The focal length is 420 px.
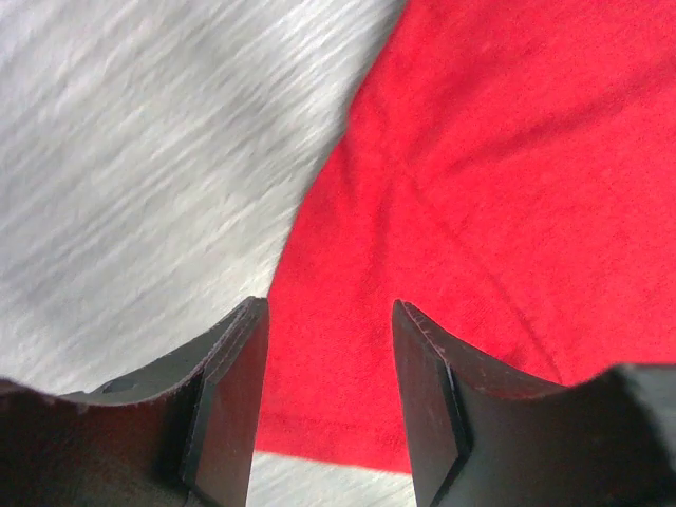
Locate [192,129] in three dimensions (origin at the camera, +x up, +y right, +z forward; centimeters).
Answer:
(5.4, -6.3, 17.8)

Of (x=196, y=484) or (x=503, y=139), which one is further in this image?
(x=503, y=139)

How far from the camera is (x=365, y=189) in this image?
18.9 cm

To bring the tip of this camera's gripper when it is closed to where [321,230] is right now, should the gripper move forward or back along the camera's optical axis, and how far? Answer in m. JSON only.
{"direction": "forward", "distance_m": 0.045}

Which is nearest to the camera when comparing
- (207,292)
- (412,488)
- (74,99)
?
(74,99)

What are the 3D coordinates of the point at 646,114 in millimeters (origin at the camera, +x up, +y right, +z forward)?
(65, 141, 187)

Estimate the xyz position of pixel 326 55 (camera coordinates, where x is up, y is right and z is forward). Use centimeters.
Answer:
(8.3, -0.5, 17.1)

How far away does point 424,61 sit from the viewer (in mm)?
171

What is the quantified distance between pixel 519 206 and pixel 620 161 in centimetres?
5.2

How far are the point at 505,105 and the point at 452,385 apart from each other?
5.82 inches

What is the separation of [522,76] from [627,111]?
5.4 cm

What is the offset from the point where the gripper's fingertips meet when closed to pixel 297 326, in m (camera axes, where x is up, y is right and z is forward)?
(-0.018, -0.018, 0.063)

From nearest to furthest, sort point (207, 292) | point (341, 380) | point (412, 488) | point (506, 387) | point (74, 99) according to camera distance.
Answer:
point (506, 387) < point (74, 99) < point (207, 292) < point (341, 380) < point (412, 488)

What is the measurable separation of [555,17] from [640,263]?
0.131 metres

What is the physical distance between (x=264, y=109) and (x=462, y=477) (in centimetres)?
15.5

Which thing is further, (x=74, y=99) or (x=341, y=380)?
(x=341, y=380)

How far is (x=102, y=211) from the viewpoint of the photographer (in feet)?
0.613

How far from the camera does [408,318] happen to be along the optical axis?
11.8cm

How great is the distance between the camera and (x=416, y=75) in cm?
17.3

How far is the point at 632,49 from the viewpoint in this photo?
177 mm

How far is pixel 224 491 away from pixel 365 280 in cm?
12.9

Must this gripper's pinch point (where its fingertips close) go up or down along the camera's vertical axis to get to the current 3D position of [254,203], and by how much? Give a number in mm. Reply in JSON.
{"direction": "up", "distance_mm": 42}

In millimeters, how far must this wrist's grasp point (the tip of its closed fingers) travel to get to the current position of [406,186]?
73

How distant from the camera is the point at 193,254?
0.197 m

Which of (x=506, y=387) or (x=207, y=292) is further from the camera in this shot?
(x=207, y=292)

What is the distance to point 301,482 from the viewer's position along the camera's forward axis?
253mm

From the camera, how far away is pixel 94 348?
21.1 cm
